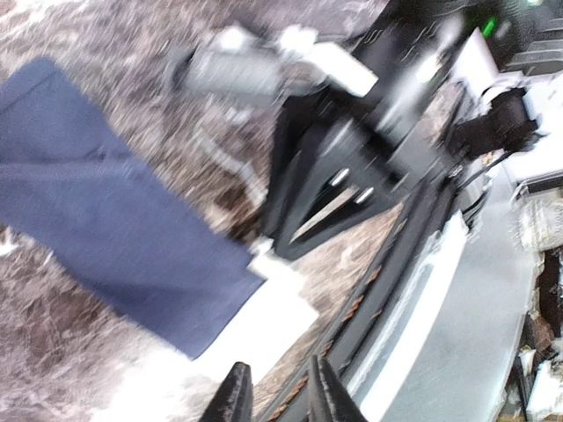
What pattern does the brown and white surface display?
The surface displays a marbled pattern.

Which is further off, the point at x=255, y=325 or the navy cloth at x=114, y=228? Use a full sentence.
Between the navy cloth at x=114, y=228 and the point at x=255, y=325, the one that lies farther from the camera is the point at x=255, y=325.

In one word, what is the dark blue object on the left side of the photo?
Cloth

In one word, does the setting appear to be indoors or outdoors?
Indoors

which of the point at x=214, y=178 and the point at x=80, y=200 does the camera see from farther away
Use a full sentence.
Of the two, the point at x=214, y=178 and the point at x=80, y=200, the farther is the point at x=214, y=178.

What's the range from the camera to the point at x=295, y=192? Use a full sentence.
The point at x=295, y=192 is at a depth of 152 mm.

